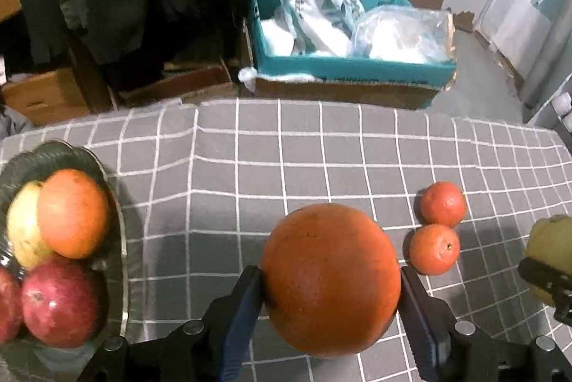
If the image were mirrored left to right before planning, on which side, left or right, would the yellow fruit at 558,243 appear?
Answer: left
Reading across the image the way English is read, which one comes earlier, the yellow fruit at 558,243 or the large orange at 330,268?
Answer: the large orange
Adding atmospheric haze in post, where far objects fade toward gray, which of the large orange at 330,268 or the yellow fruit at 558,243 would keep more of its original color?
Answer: the large orange
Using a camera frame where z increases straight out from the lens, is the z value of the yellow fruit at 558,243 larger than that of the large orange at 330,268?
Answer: yes
